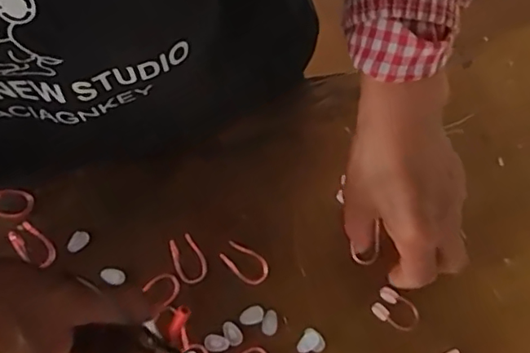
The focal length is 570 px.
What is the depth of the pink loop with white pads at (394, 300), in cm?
40.8
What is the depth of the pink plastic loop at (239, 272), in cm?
42.1
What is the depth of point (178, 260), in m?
0.42
